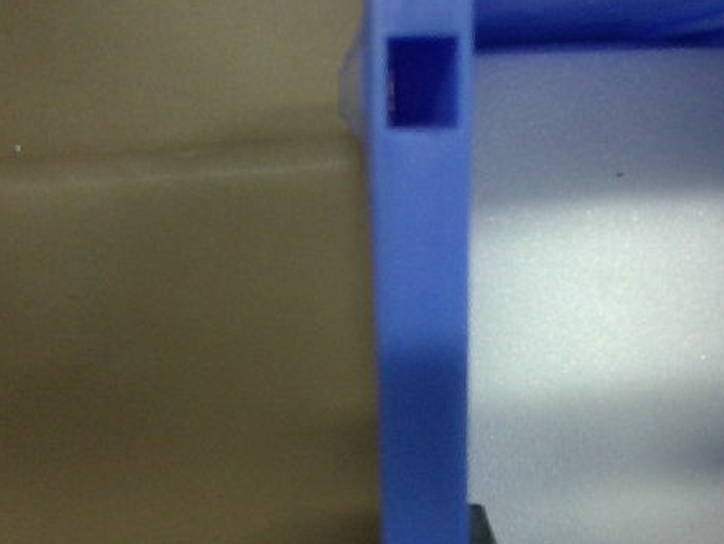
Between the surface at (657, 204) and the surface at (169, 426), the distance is one hundred eighty-four millimetres.
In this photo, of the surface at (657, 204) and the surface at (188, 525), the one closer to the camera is the surface at (657, 204).
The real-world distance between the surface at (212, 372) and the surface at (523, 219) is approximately one hundred twenty-three millimetres.
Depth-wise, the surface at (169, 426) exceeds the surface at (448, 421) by one hundred seventy-two millimetres.
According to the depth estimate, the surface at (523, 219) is two hundred twenty-four millimetres from the camera.
